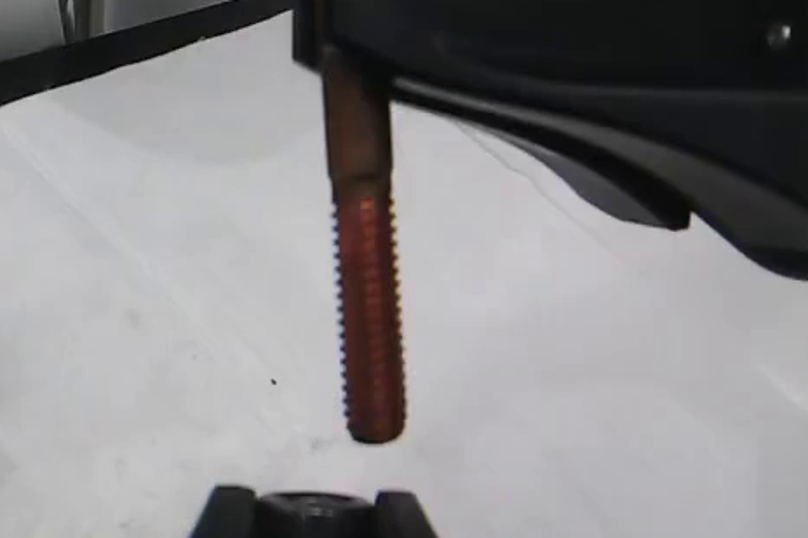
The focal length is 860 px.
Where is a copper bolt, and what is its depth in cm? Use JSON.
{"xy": [357, 101], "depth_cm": 9.5}
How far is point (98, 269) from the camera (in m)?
0.440
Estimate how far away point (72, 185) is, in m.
0.486
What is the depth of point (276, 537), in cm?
10.1
